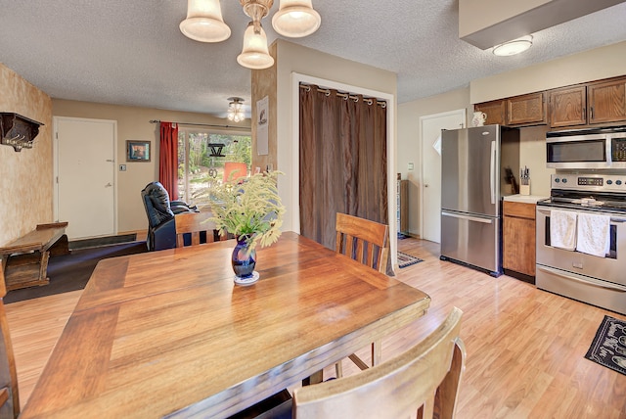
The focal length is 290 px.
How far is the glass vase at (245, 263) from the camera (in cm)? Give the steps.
Edge pixels: (240, 236), (247, 284)
Physical span ≈ 19.0 cm
Apparent span = √((247 - 240)² + (284 - 236)²) = 49 px
Distance from the camera = focal length · physical span / apparent span = 290 · 19.0 / 49 = 112.4 cm
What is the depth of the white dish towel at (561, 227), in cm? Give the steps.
Edge pixels: (563, 209), (562, 249)
Physical span ≈ 37.3 cm
Apparent span = √((563 - 562)² + (249 - 209)²) = 40 px
Distance from the camera = focal length · physical span / apparent span = 290 · 37.3 / 40 = 270.4 cm
